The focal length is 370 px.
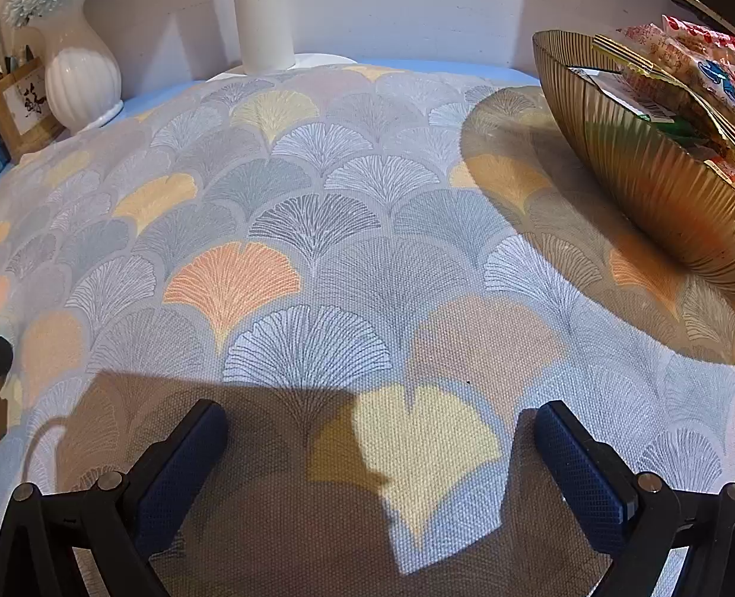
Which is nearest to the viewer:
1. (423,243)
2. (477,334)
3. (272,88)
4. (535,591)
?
(535,591)

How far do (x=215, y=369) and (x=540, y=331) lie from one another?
11.8 cm

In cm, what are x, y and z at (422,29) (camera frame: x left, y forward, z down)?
(-5.5, 30.4, -28.2)

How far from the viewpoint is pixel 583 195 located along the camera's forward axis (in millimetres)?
171

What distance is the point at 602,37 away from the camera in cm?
11.4

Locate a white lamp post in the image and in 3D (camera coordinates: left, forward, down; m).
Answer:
[263, 16], at (0.091, 0.233, -0.240)

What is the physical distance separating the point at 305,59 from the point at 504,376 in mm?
335

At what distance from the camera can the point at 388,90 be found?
8.90 inches

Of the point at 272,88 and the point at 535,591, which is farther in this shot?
the point at 272,88

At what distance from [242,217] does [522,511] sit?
0.164 meters

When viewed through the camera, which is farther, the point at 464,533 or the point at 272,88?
the point at 272,88

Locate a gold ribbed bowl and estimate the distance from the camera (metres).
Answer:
[672,200], 0.098 metres

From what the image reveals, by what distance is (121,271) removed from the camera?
14.7cm

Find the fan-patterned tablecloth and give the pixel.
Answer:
[322, 235]

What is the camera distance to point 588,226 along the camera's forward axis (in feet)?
0.512

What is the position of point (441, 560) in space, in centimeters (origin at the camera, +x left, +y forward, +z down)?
(-2.0, 8.0, 7.2)

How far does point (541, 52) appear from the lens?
0.429 ft

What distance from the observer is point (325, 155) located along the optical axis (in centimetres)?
19.1

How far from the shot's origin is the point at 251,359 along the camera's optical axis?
0.394ft

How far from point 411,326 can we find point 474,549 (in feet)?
0.253
